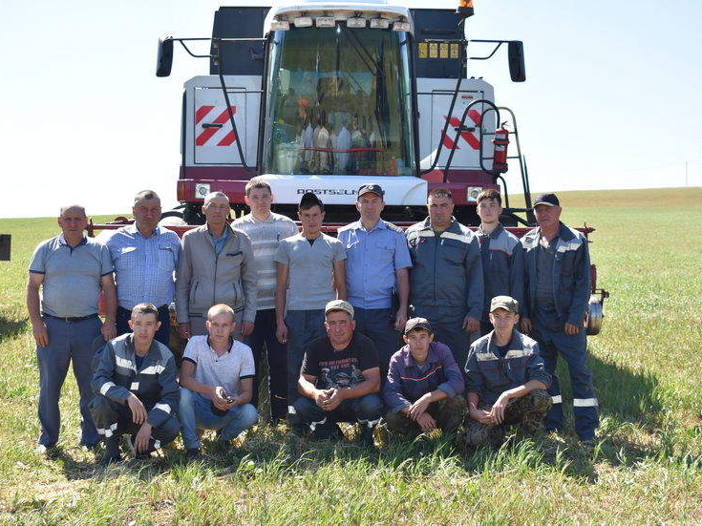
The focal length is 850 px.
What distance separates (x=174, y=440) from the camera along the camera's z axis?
235 inches

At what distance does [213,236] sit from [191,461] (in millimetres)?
1672

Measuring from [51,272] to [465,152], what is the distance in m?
5.90

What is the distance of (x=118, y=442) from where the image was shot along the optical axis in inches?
227

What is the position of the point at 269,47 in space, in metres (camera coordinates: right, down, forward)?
(-0.82, -2.17, 8.51)

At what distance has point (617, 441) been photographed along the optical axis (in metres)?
6.13

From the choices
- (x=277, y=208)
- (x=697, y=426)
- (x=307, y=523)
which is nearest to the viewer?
(x=307, y=523)

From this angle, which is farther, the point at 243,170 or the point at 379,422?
the point at 243,170

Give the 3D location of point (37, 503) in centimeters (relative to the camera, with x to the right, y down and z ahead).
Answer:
(-177, 136, 476)

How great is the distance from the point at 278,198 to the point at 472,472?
12.0ft

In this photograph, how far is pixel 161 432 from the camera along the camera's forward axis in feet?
18.1

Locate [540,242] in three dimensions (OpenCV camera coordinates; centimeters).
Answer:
(143, -15, 640)

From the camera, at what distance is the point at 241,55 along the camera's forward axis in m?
10.6

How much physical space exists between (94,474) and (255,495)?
1147 millimetres

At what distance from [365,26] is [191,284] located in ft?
11.5

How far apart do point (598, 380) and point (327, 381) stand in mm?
3201

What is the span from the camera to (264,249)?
6.57m

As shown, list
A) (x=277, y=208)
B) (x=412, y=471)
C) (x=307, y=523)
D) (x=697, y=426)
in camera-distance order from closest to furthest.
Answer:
1. (x=307, y=523)
2. (x=412, y=471)
3. (x=697, y=426)
4. (x=277, y=208)

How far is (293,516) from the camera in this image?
4.44 meters

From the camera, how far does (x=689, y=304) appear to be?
1434 centimetres

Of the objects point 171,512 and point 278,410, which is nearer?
point 171,512

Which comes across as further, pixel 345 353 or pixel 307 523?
pixel 345 353

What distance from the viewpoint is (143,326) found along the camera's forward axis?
5499 mm
